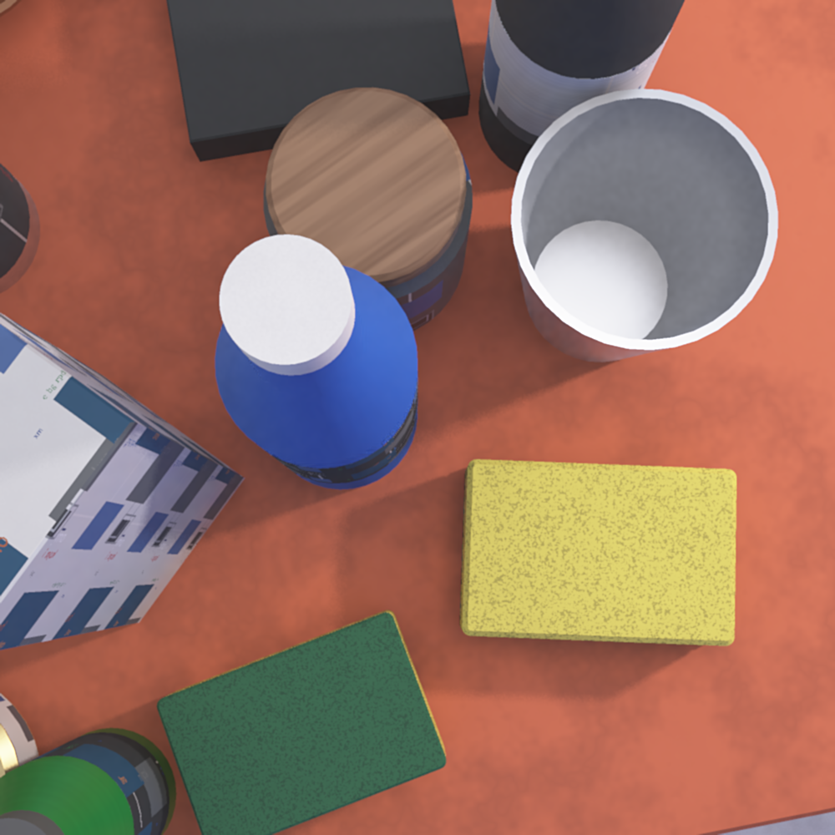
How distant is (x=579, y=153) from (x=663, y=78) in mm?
105

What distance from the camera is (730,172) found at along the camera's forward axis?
45.0cm

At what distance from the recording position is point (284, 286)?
0.31 meters

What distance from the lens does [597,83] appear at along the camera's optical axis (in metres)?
0.43

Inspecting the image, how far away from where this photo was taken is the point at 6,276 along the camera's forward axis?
20.81 inches

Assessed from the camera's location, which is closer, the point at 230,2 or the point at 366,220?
the point at 366,220

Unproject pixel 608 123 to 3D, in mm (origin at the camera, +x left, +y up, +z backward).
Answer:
(-64, 99, -451)

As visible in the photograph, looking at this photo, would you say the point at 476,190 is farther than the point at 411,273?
Yes

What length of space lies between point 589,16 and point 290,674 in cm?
25.1

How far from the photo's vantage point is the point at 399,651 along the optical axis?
490 millimetres

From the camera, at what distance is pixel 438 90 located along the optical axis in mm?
522

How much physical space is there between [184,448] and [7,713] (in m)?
0.17

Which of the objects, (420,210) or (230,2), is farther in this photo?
(230,2)

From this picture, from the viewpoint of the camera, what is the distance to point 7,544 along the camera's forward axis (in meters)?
0.32

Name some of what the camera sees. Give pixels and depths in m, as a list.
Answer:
- bottle (316, 363): 0.313 m
- jar (376, 193): 0.441 m

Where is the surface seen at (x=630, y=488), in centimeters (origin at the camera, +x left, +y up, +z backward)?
(-7.9, -2.6, -49.9)

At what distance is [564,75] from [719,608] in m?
0.20

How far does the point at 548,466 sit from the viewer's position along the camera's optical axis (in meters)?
0.50
